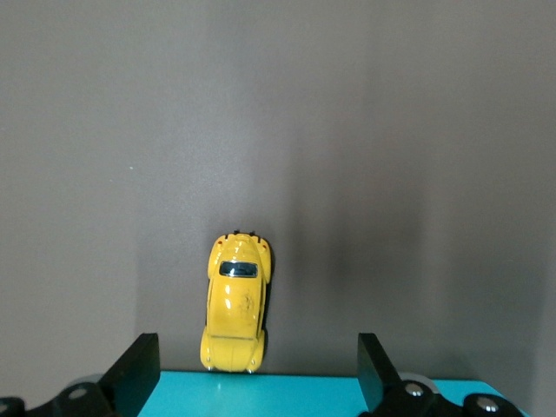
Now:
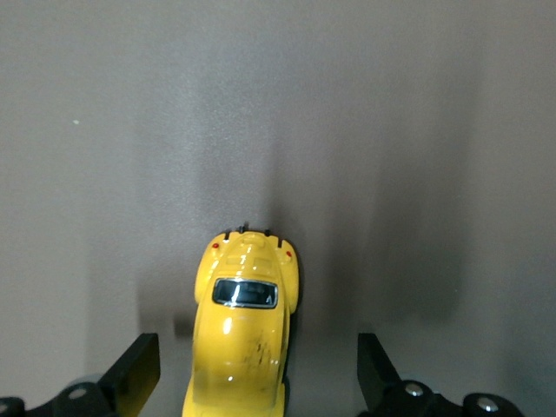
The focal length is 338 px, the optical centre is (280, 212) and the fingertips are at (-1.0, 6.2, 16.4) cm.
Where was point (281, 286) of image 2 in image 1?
[260, 265]
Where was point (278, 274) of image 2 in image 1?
[258, 258]
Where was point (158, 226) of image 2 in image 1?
[182, 231]
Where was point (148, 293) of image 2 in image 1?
[177, 273]
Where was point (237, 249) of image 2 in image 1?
[233, 244]
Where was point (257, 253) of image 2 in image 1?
[245, 246]
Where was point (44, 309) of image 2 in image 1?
[108, 287]
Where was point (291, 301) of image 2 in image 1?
[266, 274]
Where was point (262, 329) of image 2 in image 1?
[248, 289]
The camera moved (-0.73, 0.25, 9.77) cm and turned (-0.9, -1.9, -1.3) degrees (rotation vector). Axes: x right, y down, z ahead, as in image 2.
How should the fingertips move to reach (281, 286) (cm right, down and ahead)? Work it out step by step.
Match in image 1: (260, 265)
Lens distortion: small
Corrected for the turn = (260, 265) rotated by (0.9, 1.9, 1.3) degrees = (270, 259)
Disparity in y = 259 - 286 = -27 px
Pixels from centre = 259 - 212 = 47 px
Depth = (focal length * move down - pixels from centre * move ahead) / disparity = (338 * 0.25 - 47 * 9.77) / (-27) = (84.5 - 459.19) / (-27) = -374.69 / (-27) = 13.9 cm
Right of the camera = (x - centre x) * depth / focal length = (281 - 280) * 13.9 / 338 = 0.0 cm
Down from the camera = (y - centre y) * depth / focal length = (286 - 212) * 13.9 / 338 = 3.0 cm
From the fingertips = (right, down, depth) - fingertips = (0.0, 3.0, 13.9) - (-1.0, 6.2, 16.4) = (1.0, -3.2, -2.5) cm
Between the fingers? no
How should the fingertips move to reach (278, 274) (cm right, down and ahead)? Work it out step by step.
Match in image 1: (258, 258)
Lens distortion: small
Corrected for the turn = (258, 258) rotated by (0.9, 1.9, 1.3) degrees = (268, 252)
Disparity in y = 252 - 274 = -22 px
Pixels from centre = 252 - 212 = 40 px
Depth = (focal length * move down - pixels from centre * move ahead) / disparity = (338 * 0.25 - 40 * 9.77) / (-22) = (84.5 - 390.8) / (-22) = -306.3 / (-22) = 13.9 cm
Right of the camera = (x - centre x) * depth / focal length = (278 - 280) * 13.9 / 338 = -0.1 cm
Down from the camera = (y - centre y) * depth / focal length = (274 - 212) * 13.9 / 338 = 2.5 cm
From the fingertips = (right, down, depth) - fingertips = (-0.1, 2.5, 13.9) - (-1.0, 6.2, 16.4) = (0.9, -3.7, -2.5) cm
Between the fingers? no
